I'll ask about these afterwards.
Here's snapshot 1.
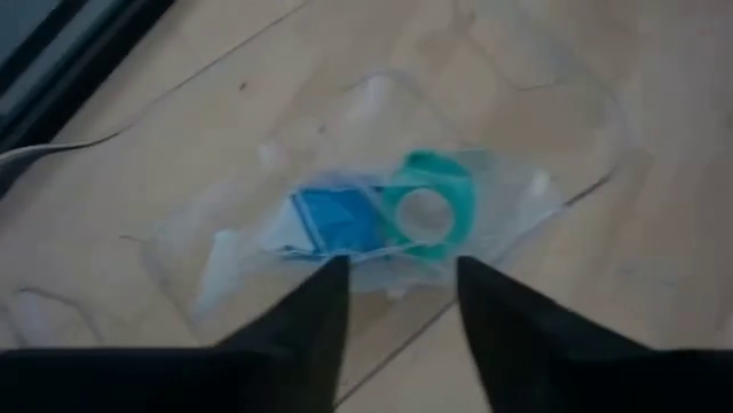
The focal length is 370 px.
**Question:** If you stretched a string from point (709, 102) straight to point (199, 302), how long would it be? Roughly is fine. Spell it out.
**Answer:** Forty centimetres.

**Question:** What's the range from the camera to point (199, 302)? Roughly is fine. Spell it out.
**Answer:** Twenty-four centimetres.

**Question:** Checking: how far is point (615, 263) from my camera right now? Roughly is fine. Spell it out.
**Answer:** Twenty-six centimetres.

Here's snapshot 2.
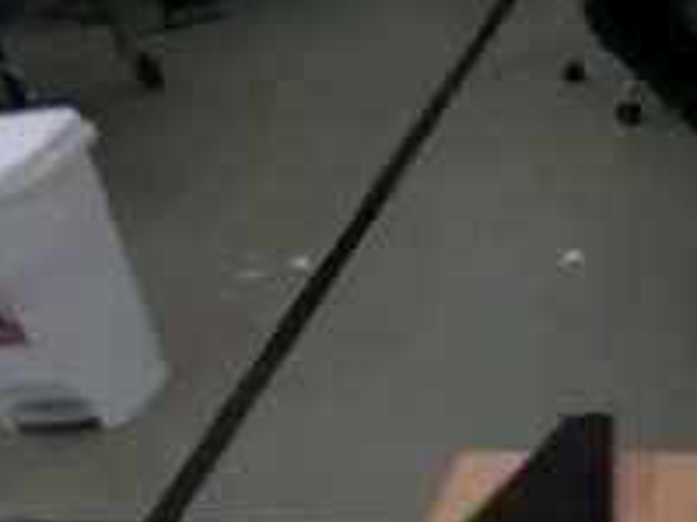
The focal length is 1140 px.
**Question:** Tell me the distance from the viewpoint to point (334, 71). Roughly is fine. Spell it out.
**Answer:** Three hundred eighty-one centimetres.

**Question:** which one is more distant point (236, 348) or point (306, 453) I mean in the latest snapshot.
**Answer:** Point (236, 348).

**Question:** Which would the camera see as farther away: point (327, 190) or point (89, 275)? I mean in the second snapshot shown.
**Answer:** Point (327, 190).

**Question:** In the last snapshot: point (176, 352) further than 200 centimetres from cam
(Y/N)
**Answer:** Y.

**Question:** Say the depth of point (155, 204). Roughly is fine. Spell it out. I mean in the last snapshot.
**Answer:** Three hundred twenty-five centimetres.

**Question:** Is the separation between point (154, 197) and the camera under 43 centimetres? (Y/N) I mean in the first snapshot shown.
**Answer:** Y.

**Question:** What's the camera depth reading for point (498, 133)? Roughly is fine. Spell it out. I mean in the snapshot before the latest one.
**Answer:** Twenty-seven centimetres.

